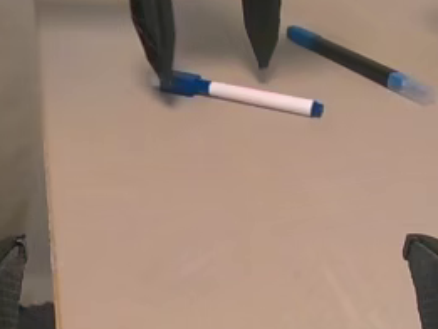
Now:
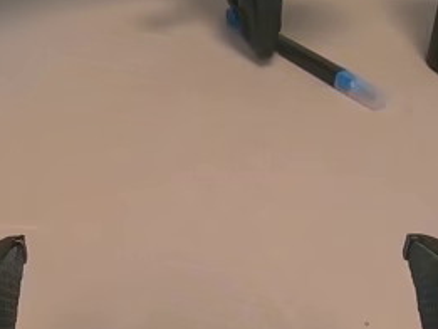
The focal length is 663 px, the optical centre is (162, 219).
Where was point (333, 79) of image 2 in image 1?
[385, 80]
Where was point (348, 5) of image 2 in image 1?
[399, 22]
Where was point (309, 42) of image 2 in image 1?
[364, 50]
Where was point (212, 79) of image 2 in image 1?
[275, 83]
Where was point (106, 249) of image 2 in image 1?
[187, 210]
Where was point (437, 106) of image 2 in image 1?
out of view
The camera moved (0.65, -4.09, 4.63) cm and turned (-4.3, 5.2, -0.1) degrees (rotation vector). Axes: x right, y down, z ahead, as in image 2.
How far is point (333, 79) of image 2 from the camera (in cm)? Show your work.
In image 1: (385, 80)
Lens distortion: small
With the camera's turn undone = (385, 80) rotated by (4.3, -5.2, 0.1) degrees = (324, 32)
Disparity in y = 32 - 79 = -47 px
Pixels from centre = 32 - 219 = -187 px
Depth = (focal length × move down - pixels from centre × move ahead) / disparity = (663 × (-4.09) - (-187) × 4.63) / (-47) = (-2711.67 - (-865.81)) / (-47) = -1845.86 / (-47) = 39.3 cm
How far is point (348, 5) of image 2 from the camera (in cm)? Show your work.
In image 1: (399, 22)
Lens distortion: small
With the camera's turn undone = (399, 22) rotated by (4.3, -5.2, 0.1) degrees = (338, -27)
Disparity in y = -27 - 5 = -32 px
Pixels from centre = -27 - 219 = -246 px
Depth = (focal length × move down - pixels from centre × move ahead) / disparity = (663 × (-4.09) - (-246) × 4.63) / (-32) = (-2711.67 - (-1138.98)) / (-32) = -1572.69 / (-32) = 49.1 cm
